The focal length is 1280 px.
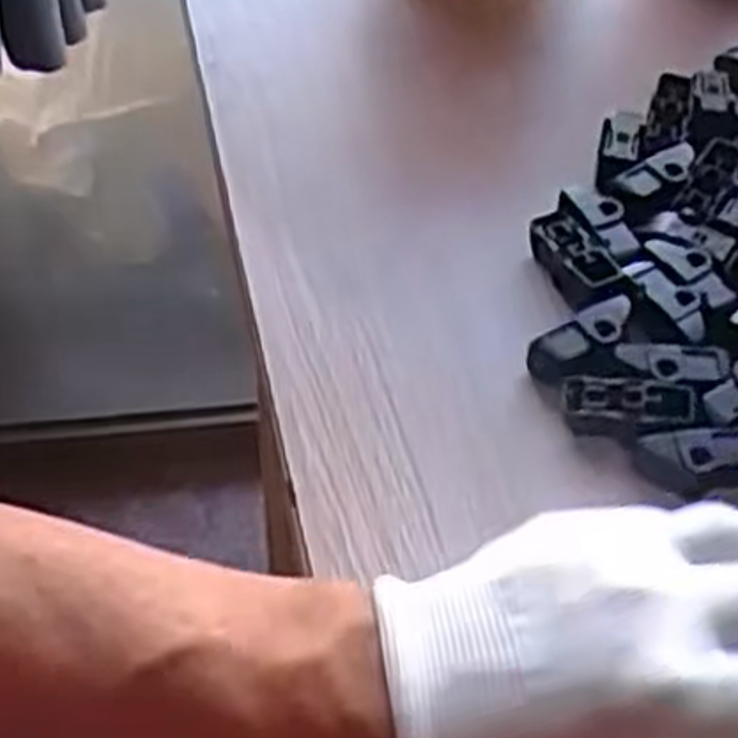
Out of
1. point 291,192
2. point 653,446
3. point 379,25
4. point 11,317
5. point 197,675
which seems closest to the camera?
point 197,675

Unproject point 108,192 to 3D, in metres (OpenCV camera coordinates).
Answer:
(-0.271, -0.187, 1.363)

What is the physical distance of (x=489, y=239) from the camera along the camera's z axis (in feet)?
1.77

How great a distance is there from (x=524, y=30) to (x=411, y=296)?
0.18m

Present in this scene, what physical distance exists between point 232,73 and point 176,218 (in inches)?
31.06

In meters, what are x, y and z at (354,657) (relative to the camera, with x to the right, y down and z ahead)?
(-0.003, 0.079, 0.364)

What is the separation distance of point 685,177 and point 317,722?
29.4cm

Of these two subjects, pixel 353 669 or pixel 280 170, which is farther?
pixel 280 170

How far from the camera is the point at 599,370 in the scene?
0.47 meters

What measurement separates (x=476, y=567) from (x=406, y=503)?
7.8 centimetres

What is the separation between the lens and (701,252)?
50.9cm

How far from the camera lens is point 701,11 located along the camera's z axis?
64.9 cm

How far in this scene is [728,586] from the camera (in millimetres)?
366

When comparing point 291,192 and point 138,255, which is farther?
point 138,255

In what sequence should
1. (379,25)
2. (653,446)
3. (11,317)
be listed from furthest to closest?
(11,317)
(379,25)
(653,446)

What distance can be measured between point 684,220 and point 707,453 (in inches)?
4.62

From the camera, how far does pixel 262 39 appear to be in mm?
618

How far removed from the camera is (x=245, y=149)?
56.6 cm

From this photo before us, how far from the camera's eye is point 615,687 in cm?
33.8

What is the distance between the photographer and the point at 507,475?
467mm

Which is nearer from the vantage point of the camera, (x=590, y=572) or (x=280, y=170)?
(x=590, y=572)

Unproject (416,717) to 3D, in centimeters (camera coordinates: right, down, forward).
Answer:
(1.3, 9.3, 35.3)

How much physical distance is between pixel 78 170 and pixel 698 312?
98.1 centimetres
